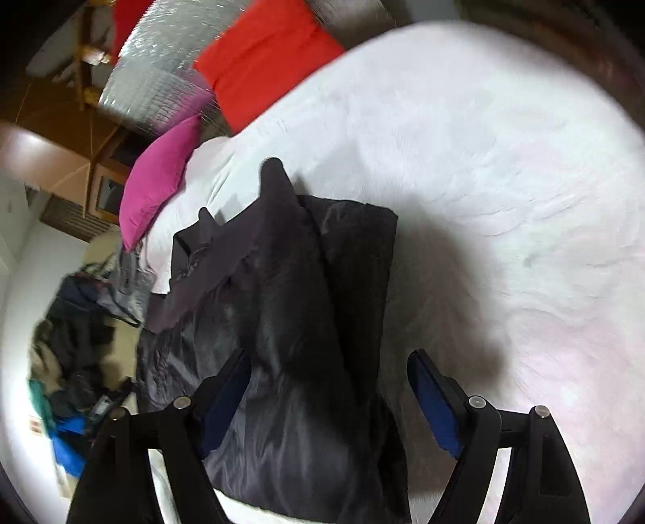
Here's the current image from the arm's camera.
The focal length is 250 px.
Query: How far does the camera sit from the point at (x=126, y=346), in m? Just the number.
Result: 0.695
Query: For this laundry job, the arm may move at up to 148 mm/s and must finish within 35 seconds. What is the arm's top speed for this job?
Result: 148 mm/s
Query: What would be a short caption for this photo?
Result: Robot gripper over a black garment
Query: Does the camera see pixel (x=208, y=124) from a shorter distance than pixel (x=431, y=394)?
Result: Nope.
Query: Estimate, in the real 3D scene, the distance from pixel (x=221, y=164) to pixel (x=208, y=124). In m, please. Just the number.
Result: 0.478
Query: The point at (x=126, y=346) to pixel (x=400, y=293), how far, in m? Just the number.
Result: 0.996
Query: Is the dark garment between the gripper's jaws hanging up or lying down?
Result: Lying down
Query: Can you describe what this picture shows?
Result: A black gripper with blue pads reaches toward a dark garment on a white bedspread, with red and pink cushions and a pile of clothes and other items nearby.
